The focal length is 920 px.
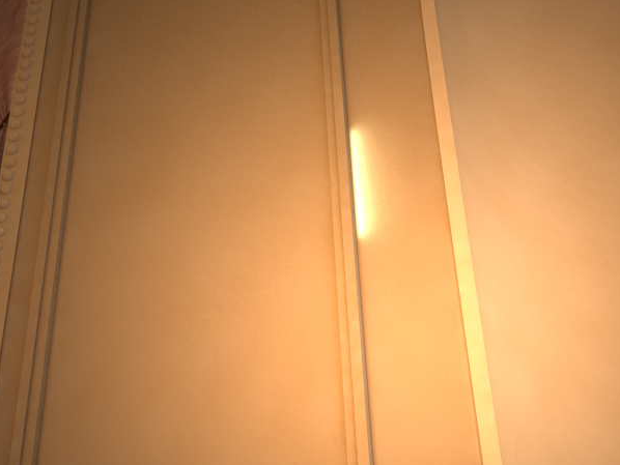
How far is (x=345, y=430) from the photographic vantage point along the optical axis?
59.4 inches

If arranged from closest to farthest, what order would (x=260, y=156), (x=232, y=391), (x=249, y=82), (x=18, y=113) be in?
(x=232, y=391), (x=260, y=156), (x=249, y=82), (x=18, y=113)

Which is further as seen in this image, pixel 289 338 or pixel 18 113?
pixel 18 113

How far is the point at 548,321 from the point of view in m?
1.66

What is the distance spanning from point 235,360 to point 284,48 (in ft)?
2.53

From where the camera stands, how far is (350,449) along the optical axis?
4.87ft

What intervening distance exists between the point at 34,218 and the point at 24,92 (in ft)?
1.28

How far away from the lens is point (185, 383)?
172cm

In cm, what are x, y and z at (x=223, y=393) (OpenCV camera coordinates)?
(-16, 29, 168)

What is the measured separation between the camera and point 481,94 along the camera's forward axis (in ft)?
6.38

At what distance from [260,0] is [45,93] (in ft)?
1.85

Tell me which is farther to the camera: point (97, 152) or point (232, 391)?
point (97, 152)

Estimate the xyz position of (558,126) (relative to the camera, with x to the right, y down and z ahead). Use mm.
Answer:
(543, -232, 2007)

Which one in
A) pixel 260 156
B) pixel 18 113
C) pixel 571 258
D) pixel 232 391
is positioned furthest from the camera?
pixel 18 113

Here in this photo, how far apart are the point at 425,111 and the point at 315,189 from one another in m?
0.26

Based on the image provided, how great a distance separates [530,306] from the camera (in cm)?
166

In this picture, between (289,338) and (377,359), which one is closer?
(377,359)

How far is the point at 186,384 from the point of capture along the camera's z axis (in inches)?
67.8

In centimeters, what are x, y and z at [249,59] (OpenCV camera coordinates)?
(-13, -38, 215)

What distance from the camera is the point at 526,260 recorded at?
1.73 meters

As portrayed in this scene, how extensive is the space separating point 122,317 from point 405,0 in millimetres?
890

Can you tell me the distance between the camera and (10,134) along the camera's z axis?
7.38ft

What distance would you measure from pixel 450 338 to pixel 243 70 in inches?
35.5
